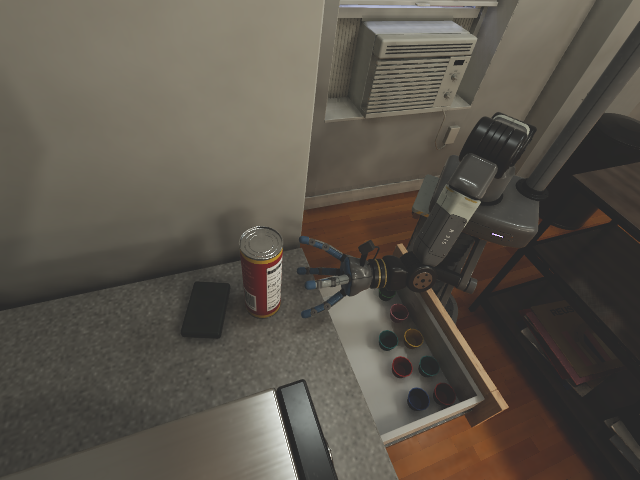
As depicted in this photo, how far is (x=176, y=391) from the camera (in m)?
0.604

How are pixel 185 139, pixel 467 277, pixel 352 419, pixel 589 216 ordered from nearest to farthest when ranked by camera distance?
pixel 185 139, pixel 352 419, pixel 467 277, pixel 589 216

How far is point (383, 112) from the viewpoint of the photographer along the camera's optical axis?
1851 mm

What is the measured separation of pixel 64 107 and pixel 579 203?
8.714ft

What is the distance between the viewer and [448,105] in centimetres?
197.2

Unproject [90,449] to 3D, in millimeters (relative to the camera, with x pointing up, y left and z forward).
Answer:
(-179, 196, 298)

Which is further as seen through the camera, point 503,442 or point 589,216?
point 589,216

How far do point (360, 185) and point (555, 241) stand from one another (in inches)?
44.43

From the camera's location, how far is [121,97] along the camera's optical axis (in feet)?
1.544

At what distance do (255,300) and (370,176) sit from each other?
1.713 meters

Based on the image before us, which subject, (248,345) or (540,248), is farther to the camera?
(540,248)

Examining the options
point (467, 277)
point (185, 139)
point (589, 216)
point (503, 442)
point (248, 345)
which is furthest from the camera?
point (589, 216)

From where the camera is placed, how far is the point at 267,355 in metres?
0.663

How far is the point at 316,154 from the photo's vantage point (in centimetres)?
194.3

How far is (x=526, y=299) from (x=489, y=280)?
9.96 inches

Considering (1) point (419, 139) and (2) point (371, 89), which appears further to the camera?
(1) point (419, 139)

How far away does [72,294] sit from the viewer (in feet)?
2.332

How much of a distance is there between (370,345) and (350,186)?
1502 mm

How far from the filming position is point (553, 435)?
58.88 inches

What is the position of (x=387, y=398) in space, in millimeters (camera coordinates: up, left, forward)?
(-355, -151, 781)

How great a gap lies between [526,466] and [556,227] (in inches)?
63.24

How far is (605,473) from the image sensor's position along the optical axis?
1323mm

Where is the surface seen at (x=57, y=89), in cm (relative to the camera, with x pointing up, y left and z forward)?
(18.9, 33.0, 43.8)
